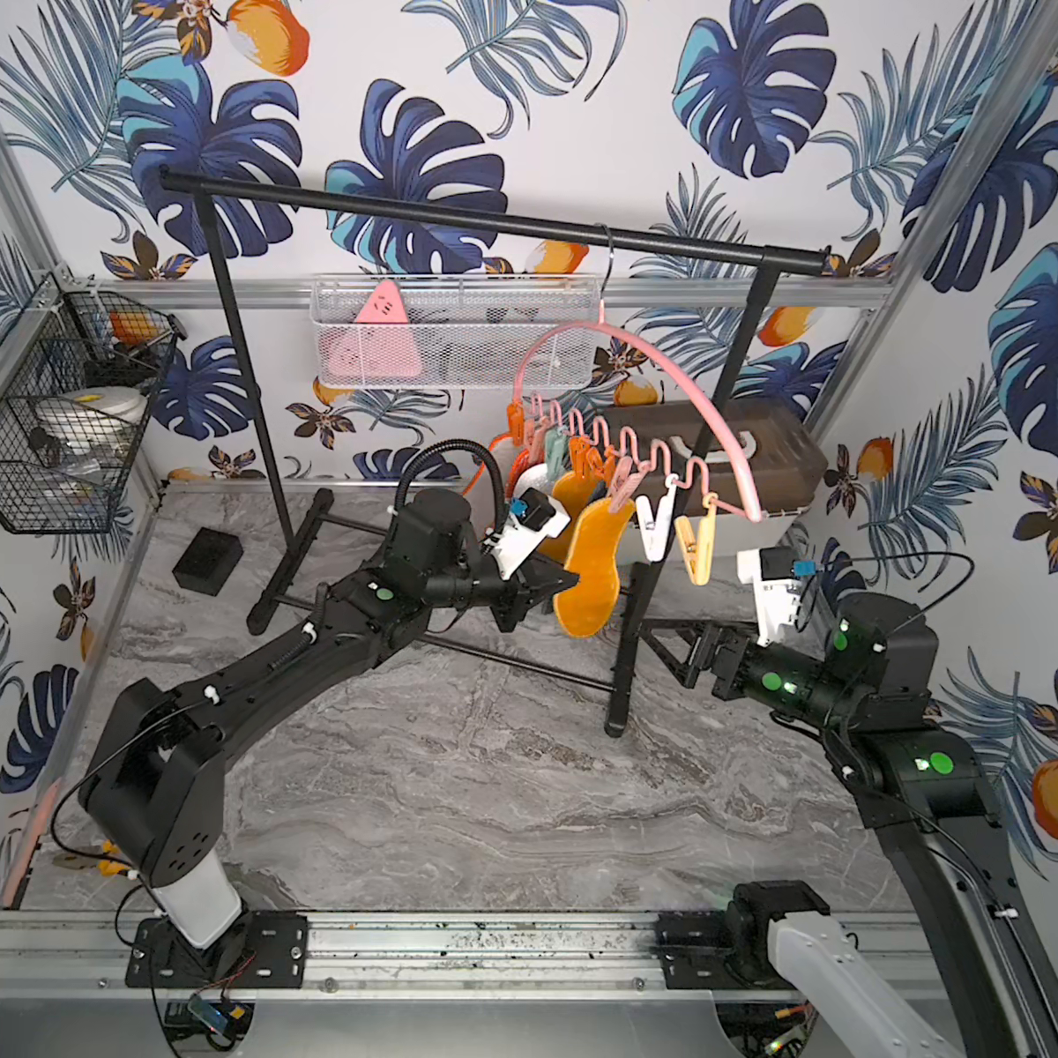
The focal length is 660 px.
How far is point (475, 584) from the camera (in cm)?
67.5
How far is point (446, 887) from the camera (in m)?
0.810
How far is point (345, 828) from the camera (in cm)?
85.6
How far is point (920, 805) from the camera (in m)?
0.457
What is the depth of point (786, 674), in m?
0.574
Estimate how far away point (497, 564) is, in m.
0.688
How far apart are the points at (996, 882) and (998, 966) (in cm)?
5.0
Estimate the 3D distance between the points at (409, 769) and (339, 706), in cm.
13.9
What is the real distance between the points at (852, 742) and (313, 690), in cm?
42.4
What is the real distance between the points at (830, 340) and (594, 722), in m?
0.708
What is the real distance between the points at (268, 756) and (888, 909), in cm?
80.3
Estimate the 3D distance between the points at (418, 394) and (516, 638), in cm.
44.9
